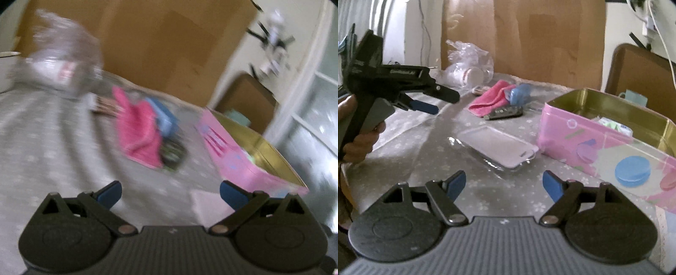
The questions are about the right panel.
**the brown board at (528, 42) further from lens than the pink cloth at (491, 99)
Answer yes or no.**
yes

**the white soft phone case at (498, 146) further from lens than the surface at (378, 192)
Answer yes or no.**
yes

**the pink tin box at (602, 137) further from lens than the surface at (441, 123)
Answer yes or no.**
no

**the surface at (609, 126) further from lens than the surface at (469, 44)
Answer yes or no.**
no

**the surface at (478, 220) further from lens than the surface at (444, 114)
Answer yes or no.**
no

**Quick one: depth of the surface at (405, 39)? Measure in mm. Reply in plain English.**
Looks like 597 mm.

